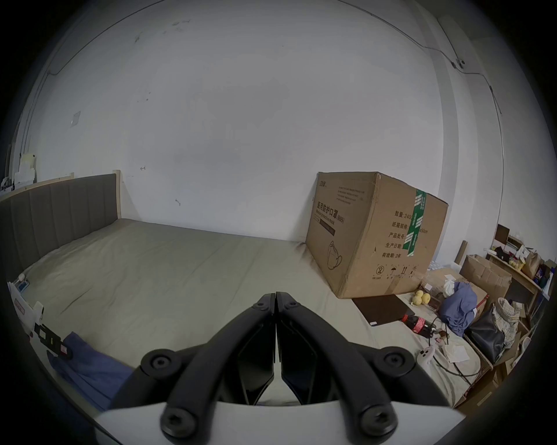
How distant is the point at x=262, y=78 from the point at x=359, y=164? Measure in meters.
I get 0.904 meters.
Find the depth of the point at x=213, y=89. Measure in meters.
Close to 0.809 meters.
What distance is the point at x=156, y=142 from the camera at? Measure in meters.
The depth is 0.862 meters.
